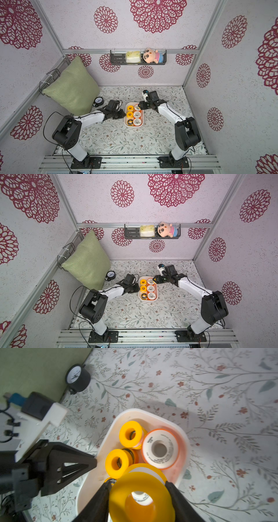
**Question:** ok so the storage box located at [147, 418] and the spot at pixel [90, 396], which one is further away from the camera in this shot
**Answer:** spot at pixel [90, 396]

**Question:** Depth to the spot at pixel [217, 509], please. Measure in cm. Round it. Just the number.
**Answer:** 18

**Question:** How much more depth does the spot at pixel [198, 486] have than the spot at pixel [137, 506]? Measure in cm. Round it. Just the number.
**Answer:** 10

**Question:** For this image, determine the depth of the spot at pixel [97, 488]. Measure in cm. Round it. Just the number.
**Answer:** 25

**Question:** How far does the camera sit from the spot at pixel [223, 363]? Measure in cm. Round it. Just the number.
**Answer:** 23

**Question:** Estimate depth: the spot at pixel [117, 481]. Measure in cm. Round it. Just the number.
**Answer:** 9

